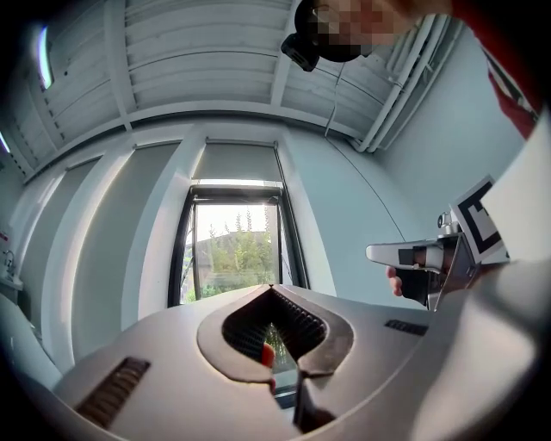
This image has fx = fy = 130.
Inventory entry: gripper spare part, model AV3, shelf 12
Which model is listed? The listed model is AV3.
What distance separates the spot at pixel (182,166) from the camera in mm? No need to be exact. 710
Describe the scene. A wide fisheye view looks past a metallic gripper with dark ribbed fingers toward a pale room with a tall window and greenery outside. A person leans in from the upper right with their face blurred, and a hand holds another device on the right. The ceiling has exposed white beams.
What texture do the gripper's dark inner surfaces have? Ribbed, with fine ridges.
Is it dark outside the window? No, it's bright daylight.
